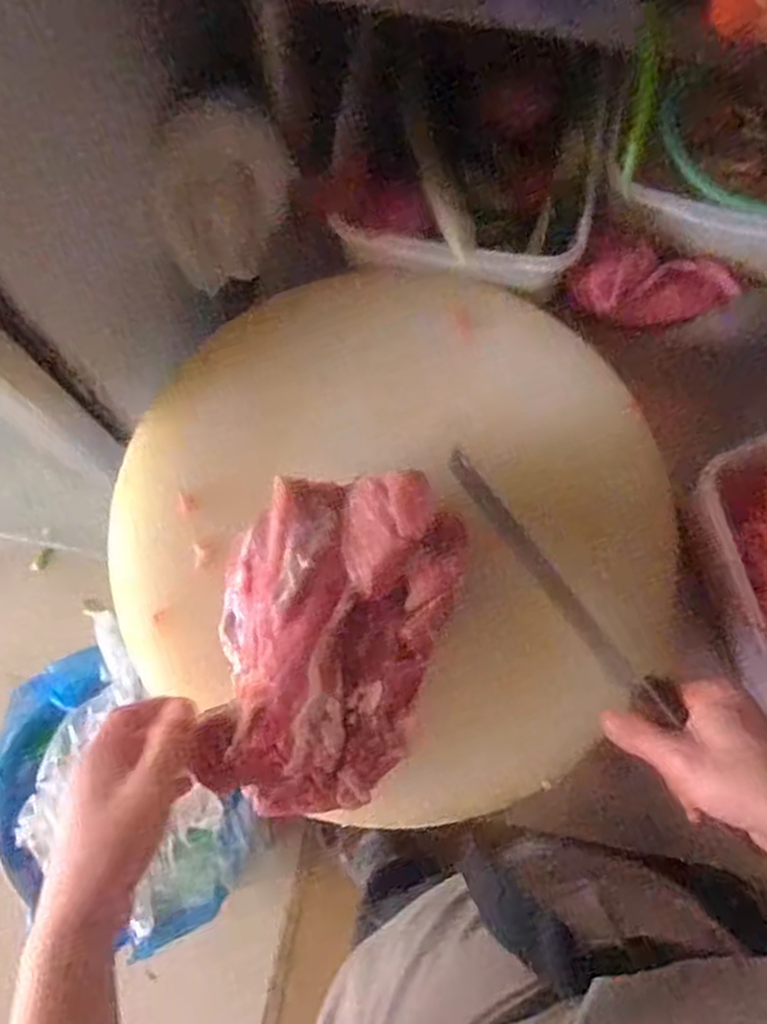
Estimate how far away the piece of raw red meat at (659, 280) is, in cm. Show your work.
Endpoints: (592, 242), (740, 294)
Physical span ≈ 12.9 cm
Span in pixels = sqrt((740 - 592)^2 + (294 - 242)^2) = 157 px
Focal length ≈ 800 px
Depth = focal length * physical span / span in pixels = 800 * 12.9 / 157 = 65.7 cm
